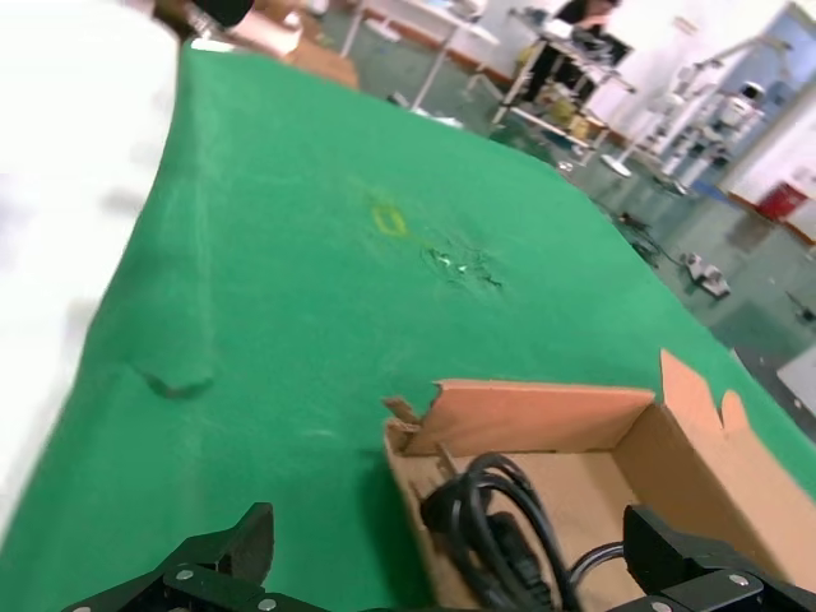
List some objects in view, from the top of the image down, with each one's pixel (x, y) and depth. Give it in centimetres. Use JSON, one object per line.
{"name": "white table", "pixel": [87, 103], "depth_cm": 37.0}
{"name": "red box", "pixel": [783, 199], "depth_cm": 581.0}
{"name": "open cardboard box", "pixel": [588, 453], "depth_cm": 33.9}
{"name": "coiled black power cable", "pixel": [491, 552], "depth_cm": 20.3}

